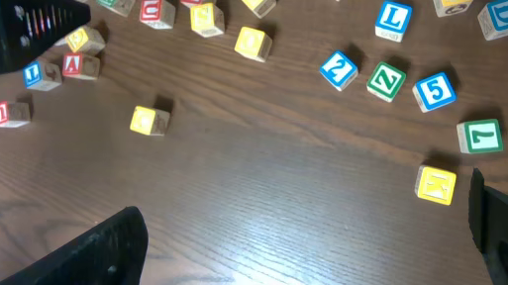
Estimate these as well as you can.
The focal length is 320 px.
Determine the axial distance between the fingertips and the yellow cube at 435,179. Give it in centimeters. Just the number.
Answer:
17.6
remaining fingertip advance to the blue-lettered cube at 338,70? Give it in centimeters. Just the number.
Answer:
25.1
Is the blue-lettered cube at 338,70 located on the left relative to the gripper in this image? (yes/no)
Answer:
No.
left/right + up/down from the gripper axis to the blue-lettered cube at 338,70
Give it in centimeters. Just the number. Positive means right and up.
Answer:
(4.2, -3.6)
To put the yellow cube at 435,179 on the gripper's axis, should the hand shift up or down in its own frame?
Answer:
down
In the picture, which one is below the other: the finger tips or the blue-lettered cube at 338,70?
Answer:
The finger tips.
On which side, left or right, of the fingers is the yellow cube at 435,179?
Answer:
right
